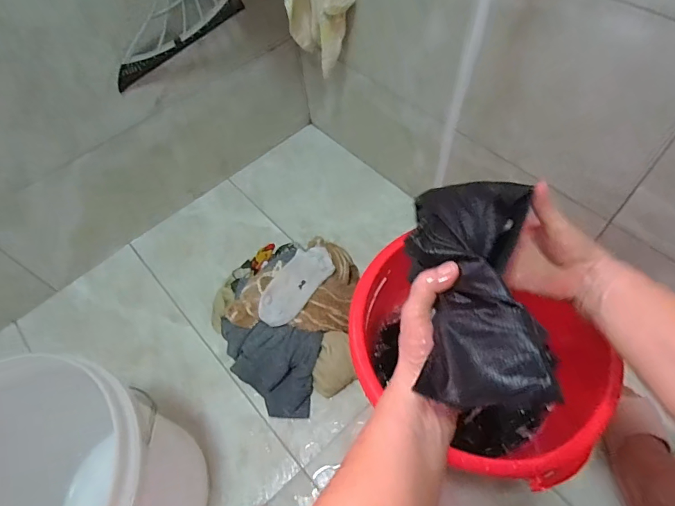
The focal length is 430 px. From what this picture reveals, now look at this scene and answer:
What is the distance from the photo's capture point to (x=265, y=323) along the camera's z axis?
822 mm

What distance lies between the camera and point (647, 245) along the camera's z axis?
26.77 inches

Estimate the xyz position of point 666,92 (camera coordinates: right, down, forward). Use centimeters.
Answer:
(41.0, -20.0, 53.7)

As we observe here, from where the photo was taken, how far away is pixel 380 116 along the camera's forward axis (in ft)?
3.370

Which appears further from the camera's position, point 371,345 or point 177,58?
point 177,58

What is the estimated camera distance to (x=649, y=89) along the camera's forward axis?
551 millimetres

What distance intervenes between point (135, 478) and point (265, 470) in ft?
1.150

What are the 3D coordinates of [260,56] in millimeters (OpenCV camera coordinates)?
(-190, -486, 1066)

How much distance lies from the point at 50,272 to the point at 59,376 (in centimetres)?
39.7

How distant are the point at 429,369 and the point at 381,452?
0.071 m

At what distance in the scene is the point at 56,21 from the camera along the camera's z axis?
0.744m

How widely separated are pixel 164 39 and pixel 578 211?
33.37 inches

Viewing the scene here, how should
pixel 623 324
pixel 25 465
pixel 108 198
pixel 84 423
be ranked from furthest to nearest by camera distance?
1. pixel 108 198
2. pixel 84 423
3. pixel 25 465
4. pixel 623 324

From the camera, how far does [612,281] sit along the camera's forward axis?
425mm

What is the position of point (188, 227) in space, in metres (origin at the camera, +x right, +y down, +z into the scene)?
(-0.392, -0.067, 1.134)

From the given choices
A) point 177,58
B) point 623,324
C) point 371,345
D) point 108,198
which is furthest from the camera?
point 108,198

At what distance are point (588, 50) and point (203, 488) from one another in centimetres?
93.9

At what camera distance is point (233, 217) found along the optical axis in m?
1.131

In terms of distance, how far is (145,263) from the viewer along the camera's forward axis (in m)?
1.098

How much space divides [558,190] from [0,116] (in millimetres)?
1005

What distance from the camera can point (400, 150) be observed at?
1.040 meters

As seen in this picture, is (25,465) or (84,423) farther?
(84,423)

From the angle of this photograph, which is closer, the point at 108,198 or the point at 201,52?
the point at 201,52
